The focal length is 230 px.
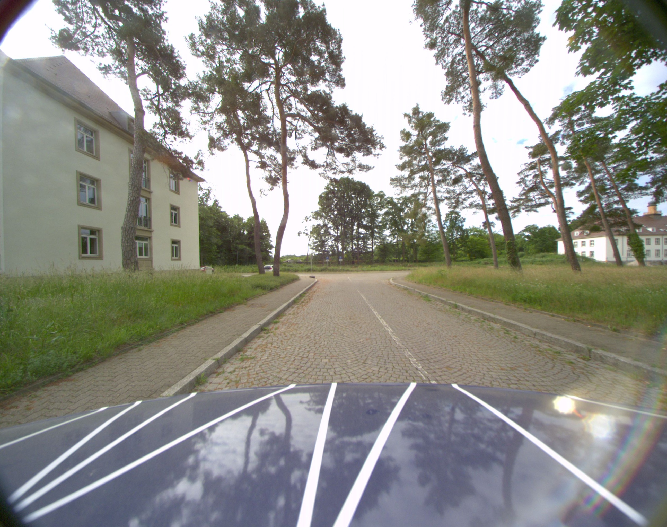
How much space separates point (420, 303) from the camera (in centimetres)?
1010

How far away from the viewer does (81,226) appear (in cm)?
1542

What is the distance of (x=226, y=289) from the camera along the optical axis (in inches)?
348

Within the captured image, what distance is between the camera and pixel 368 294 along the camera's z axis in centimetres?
1268

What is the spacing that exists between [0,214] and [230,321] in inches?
607

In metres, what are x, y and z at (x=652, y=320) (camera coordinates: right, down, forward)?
(6.43, 1.10, 4.74)

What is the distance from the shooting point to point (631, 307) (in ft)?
16.6

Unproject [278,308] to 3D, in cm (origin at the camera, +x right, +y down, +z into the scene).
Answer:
(-201, 152, 832)

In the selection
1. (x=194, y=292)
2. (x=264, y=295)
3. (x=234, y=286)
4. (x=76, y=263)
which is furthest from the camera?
(x=76, y=263)

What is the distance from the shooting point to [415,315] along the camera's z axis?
25.1ft

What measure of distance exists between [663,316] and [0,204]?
24631 mm

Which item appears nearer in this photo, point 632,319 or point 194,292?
point 632,319

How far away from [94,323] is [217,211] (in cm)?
7712

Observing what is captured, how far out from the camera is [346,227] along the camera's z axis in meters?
72.4

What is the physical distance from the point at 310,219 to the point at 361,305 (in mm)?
69889

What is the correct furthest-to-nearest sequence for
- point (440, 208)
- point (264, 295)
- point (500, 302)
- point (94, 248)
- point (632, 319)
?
point (440, 208) > point (94, 248) > point (264, 295) > point (500, 302) > point (632, 319)

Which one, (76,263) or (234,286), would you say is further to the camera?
(76,263)

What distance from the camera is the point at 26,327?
3.75m

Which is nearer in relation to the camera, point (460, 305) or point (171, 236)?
point (460, 305)

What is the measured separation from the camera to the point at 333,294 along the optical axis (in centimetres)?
1252

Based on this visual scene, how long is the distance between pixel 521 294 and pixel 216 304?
33.9 feet

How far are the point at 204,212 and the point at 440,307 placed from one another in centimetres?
5534

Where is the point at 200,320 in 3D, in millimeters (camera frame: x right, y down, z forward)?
(-3547, 1437, 6162)
